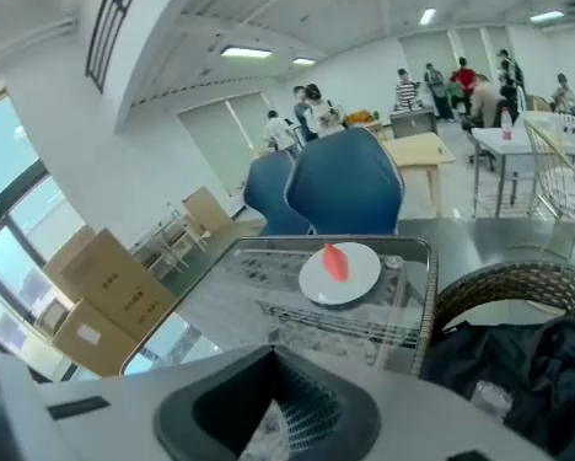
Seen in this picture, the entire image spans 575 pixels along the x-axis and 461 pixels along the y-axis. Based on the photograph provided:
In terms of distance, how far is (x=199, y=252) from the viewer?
277.5cm

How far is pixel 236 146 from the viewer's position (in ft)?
14.716

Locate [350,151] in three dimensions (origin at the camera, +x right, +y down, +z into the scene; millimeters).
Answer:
(216, -273, 612)

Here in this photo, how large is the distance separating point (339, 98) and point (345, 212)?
6.102 m

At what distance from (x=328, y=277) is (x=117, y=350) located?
184.2 centimetres

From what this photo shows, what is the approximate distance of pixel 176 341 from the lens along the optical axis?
1.202 ft

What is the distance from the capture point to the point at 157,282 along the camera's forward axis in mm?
1464

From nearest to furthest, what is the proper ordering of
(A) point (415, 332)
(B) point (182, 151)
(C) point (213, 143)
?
1. (A) point (415, 332)
2. (B) point (182, 151)
3. (C) point (213, 143)

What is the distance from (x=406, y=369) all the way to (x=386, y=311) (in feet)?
0.297

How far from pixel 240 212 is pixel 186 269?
2.155 m

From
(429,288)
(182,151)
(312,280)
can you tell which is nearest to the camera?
(429,288)

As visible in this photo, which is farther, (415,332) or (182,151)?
(182,151)

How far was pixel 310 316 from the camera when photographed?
29.5 cm

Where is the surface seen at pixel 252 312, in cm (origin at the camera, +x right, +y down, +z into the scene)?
(-7.4, 17.3, 36.0)

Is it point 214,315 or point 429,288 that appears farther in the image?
point 214,315

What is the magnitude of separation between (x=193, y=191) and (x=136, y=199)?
110.4 cm

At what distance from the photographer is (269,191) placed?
1.064 meters

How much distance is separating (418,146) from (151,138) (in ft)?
12.823

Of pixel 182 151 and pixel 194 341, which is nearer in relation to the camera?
pixel 194 341

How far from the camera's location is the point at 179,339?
0.366 m

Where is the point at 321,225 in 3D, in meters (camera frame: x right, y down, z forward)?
(0.150, -0.023, 0.823)

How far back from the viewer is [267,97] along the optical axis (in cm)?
563.9

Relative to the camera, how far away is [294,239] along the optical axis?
0.512m
